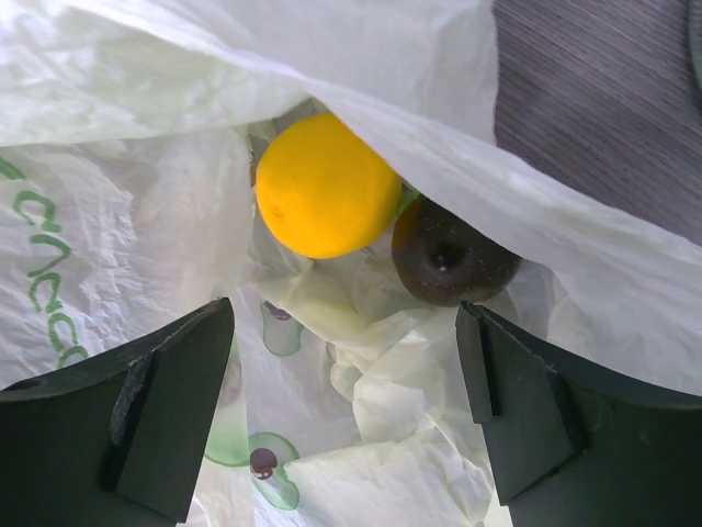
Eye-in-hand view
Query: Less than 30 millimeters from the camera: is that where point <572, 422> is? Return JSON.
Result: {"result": false}
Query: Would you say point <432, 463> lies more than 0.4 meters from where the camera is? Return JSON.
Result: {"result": false}
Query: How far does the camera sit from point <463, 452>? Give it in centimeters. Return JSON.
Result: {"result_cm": 19.7}
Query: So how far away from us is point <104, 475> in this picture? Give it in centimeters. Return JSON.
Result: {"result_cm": 7.3}
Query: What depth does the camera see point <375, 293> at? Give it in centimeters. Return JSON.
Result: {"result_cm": 25.9}
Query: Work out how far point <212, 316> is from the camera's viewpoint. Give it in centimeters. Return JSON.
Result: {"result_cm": 11.9}
